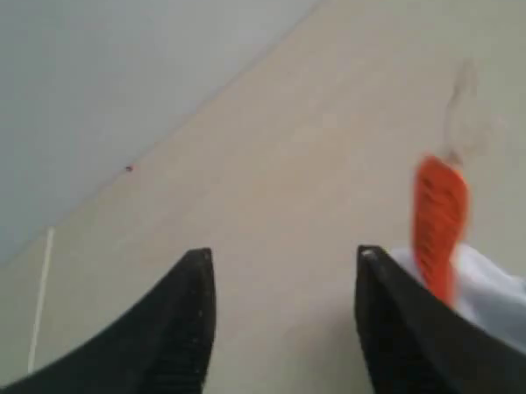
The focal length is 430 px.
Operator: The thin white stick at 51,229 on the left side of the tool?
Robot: yep
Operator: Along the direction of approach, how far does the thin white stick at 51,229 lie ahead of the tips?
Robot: 29.5 cm
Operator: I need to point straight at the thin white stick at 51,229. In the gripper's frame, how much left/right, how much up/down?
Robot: 23.5 cm left, 14.8 cm down
